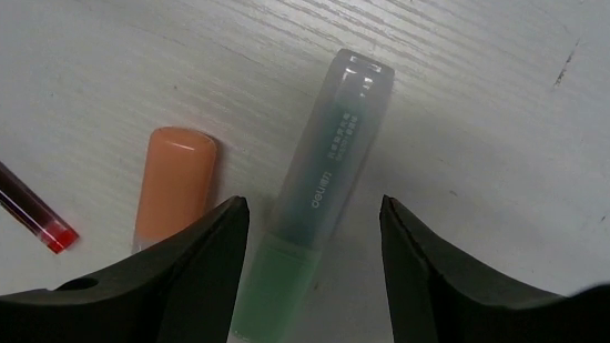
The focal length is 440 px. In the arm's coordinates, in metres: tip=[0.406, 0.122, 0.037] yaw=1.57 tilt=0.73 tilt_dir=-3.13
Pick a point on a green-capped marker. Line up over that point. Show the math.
Green-capped marker: pixel (311, 221)
Going straight down, the gripper lands at: (315, 199)
Error right in the image ≈ -0.002 m
Error up in the image ≈ -0.008 m
Image right, in the arm's axes = (cos(yaw), sin(yaw)) = (cos(1.57), sin(1.57)) = (0.001, 1.000)
Image up, in the arm's axes = (-sin(yaw), cos(yaw)) = (-1.000, 0.001)
Move = error right × image right + error up × image up = -0.002 × (0.001, 1.000) + (-0.008) × (-1.000, 0.001) = (0.008, -0.002) m
Goal = tip + move = (0.406, 0.122) + (0.008, -0.002) = (0.414, 0.120) m
Distance to move = √(0.008² + (-0.002)²) = 0.008 m
Lined up to begin with (within 0.02 m)? 0.008 < 0.02, so yes
